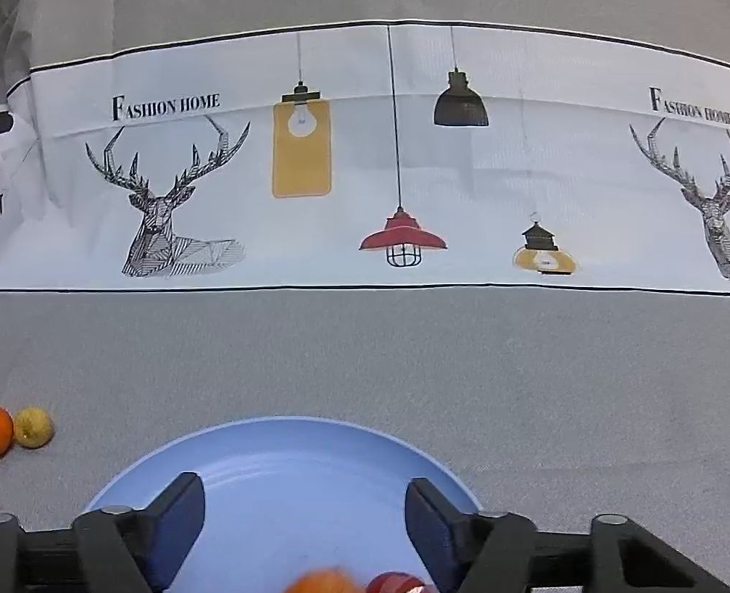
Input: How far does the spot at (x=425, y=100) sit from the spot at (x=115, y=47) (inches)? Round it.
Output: 14 inches
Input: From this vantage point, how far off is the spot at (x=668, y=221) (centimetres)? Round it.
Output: 53 centimetres
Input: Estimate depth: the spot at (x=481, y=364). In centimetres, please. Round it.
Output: 37 centimetres
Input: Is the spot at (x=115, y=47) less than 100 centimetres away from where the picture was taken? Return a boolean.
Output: True
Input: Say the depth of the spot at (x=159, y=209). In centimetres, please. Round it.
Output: 55 centimetres
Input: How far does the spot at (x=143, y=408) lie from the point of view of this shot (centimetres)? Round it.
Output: 33 centimetres
